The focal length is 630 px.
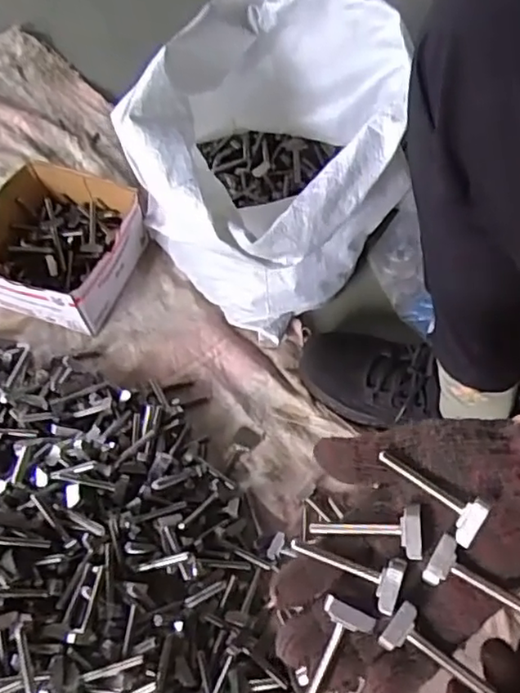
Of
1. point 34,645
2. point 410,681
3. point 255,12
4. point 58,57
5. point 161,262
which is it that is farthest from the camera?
point 58,57

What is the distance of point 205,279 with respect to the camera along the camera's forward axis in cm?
68.8

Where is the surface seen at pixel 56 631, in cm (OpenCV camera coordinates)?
(-16.1, 22.6, 51.0)

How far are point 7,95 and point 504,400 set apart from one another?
74.6 cm

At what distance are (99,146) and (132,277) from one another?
0.23 metres

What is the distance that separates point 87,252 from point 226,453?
0.890ft

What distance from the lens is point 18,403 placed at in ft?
2.06

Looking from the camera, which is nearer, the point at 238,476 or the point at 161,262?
the point at 238,476

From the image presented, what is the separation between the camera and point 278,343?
2.233 ft

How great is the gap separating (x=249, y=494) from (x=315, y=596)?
0.908 ft

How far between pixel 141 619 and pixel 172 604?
30 mm

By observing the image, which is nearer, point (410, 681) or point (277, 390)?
point (410, 681)

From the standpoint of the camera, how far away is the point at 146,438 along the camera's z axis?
59.8 cm

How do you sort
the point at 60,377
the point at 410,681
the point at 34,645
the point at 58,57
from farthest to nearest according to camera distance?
the point at 58,57 > the point at 60,377 > the point at 34,645 > the point at 410,681

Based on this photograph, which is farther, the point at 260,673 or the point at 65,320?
the point at 65,320

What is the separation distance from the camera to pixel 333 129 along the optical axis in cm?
61.6

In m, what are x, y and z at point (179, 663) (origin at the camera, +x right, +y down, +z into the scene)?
(-0.066, 0.262, 0.522)

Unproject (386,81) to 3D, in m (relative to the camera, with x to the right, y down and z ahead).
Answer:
(0.115, -0.239, 0.565)

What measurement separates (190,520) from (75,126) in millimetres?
549

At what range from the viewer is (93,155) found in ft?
2.70

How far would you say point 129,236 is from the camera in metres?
0.69

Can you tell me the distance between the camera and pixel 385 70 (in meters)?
0.57

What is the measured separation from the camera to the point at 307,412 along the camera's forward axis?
64.1 centimetres
